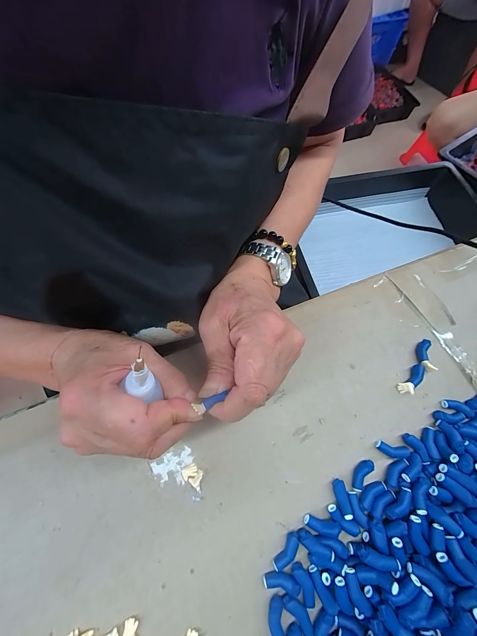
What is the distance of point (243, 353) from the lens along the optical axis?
0.16 meters

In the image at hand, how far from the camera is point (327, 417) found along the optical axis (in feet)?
0.73

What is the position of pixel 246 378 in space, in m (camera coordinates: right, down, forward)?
(0.005, 0.037, 0.159)

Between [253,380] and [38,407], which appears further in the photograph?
[38,407]

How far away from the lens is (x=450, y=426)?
210 mm

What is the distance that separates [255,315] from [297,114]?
5.52 inches

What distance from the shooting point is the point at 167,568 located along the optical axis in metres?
0.18

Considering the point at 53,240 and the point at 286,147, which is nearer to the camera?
the point at 53,240

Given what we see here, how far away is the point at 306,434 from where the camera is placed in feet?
0.71

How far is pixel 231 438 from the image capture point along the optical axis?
0.703 ft

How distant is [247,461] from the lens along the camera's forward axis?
208 millimetres

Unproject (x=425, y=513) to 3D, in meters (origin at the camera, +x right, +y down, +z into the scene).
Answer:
(0.128, 0.134, 0.180)

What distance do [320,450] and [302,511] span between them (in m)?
0.04

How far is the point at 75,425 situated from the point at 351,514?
19.4 centimetres

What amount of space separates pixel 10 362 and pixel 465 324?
40.2cm

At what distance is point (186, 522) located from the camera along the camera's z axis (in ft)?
0.62

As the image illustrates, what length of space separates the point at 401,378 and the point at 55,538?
293 mm

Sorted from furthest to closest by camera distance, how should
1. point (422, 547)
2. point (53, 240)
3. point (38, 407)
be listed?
point (38, 407), point (422, 547), point (53, 240)

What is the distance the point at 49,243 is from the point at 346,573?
269mm

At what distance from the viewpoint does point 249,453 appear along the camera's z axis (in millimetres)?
211

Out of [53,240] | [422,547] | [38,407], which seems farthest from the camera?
[38,407]

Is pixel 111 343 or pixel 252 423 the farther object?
pixel 252 423

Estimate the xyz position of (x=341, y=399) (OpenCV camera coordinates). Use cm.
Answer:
(8.9, 7.0, 22.8)
